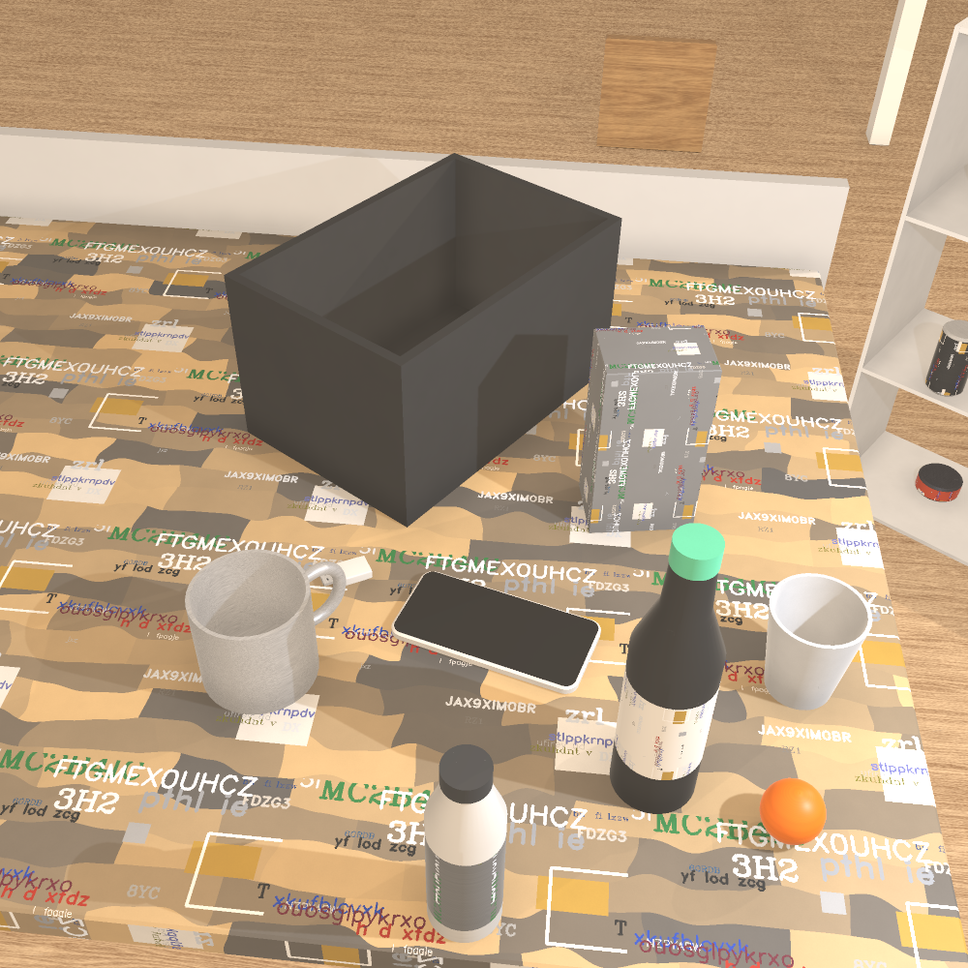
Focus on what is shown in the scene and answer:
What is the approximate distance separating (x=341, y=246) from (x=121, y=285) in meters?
0.339

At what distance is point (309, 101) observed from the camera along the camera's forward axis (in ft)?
12.017

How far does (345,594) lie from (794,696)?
356mm

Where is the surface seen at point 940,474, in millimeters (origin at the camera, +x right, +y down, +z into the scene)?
(905, -18, 2304)

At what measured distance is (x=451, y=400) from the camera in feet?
3.161

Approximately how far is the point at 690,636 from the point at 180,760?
0.375 meters

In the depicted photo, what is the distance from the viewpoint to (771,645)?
0.835 metres

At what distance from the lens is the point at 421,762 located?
81.9 centimetres

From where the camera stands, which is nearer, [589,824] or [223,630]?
[589,824]

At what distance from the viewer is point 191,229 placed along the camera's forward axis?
1.366 metres

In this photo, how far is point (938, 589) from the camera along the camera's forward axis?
6.992 feet

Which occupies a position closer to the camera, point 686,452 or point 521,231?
point 686,452

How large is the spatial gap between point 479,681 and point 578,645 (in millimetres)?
82

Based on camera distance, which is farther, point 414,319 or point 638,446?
point 414,319

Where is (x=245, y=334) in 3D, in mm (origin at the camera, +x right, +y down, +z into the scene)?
(-206, -129, 1003)

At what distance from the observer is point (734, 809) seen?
31.30 inches

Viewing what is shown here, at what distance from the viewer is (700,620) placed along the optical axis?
68.3cm
